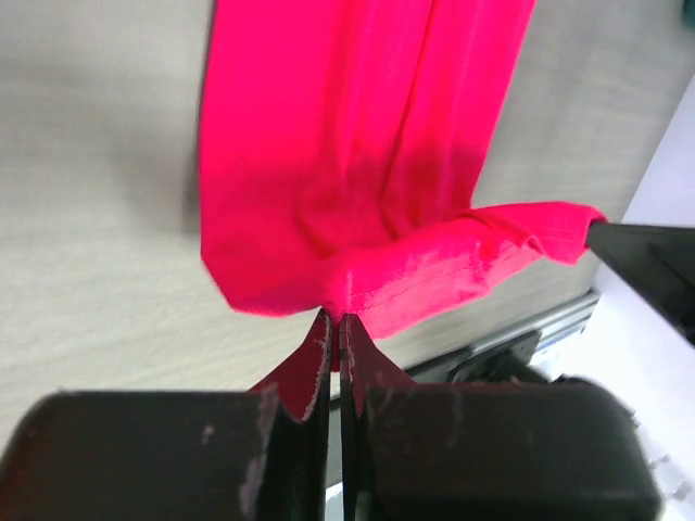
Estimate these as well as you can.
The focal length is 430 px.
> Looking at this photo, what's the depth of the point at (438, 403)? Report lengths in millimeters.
34 millimeters
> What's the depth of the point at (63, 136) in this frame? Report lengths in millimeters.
164 millimeters
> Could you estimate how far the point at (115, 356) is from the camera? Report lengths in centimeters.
22.0 centimeters
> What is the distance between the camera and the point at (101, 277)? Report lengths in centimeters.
19.7 centimeters
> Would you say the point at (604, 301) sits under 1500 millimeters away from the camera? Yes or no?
Yes
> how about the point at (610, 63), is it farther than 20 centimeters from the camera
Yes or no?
Yes
